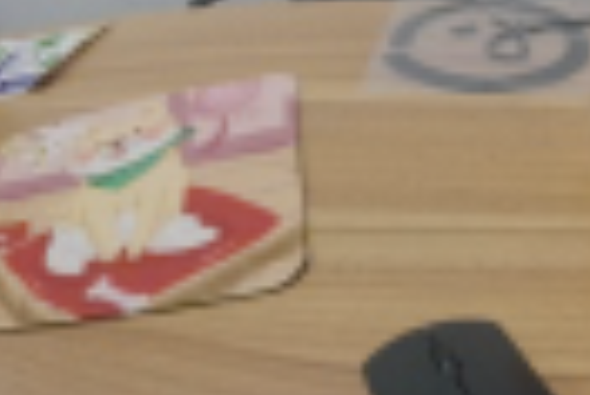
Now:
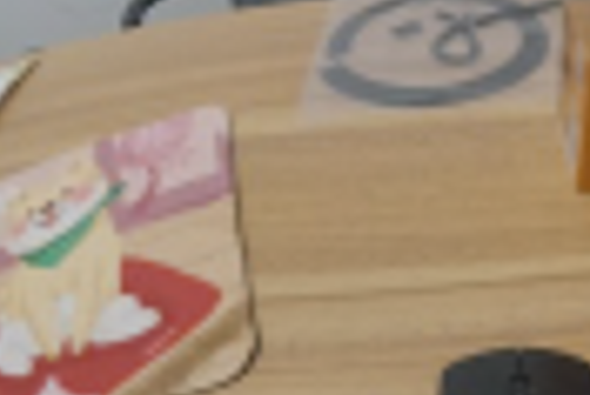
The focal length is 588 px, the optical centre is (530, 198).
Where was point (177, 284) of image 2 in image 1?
[237, 209]
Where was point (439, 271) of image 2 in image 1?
[477, 218]
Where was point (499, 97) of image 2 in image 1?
[542, 90]
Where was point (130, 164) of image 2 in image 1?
[202, 113]
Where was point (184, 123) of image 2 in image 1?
[254, 86]
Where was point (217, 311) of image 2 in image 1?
[273, 232]
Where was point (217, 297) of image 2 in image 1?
[275, 222]
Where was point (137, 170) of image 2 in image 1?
[208, 119]
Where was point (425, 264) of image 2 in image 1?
[465, 212]
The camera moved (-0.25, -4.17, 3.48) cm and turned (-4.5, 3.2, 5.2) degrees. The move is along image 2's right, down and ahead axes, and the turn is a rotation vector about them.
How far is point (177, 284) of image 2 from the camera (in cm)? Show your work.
In image 1: (237, 209)
Lens distortion: too large to triangulate
Depth by eye ≈ 23.9 cm
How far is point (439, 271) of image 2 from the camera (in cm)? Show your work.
In image 1: (477, 218)
Lens distortion: small
Without the rotation = (477, 218) rotated by (4.5, -3.2, -5.2) degrees = (444, 178)
Parallax in y = 178 − 271 = -93 px
Pixels from centre = 178 − 198 = -20 px
Depth = (focal length × move down − pixels from centre × move ahead) / parallax = (588 × (-4.17) − (-20) × 3.48) / (-93) = (-2451.96 − (-69.6)) / (-93) = -2382.36 / (-93) = 25.6 cm
